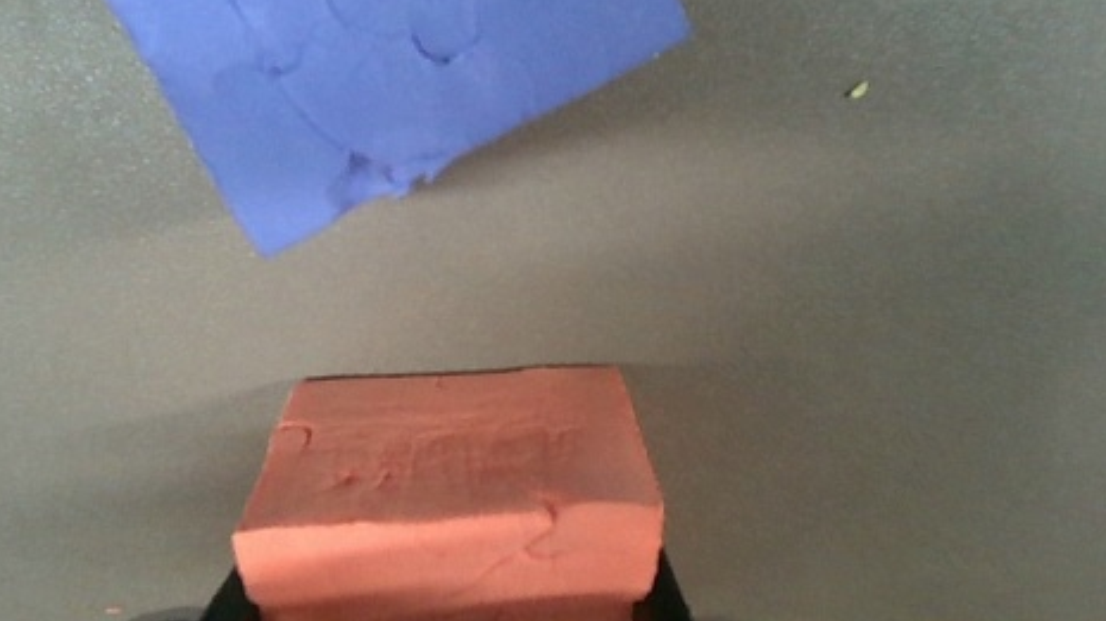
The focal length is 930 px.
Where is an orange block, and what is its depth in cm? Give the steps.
Location: (445, 538)
Opposite edges: (248, 590), (645, 590)
Span in pixels = 645 - 248 = 397 px
Actual span ≈ 5.6 cm
Depth = focal length · actual span / span in pixels = 930 · 5.6 / 397 = 13.1 cm
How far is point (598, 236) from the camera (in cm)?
17.7
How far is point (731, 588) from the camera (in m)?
0.195
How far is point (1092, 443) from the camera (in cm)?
19.0
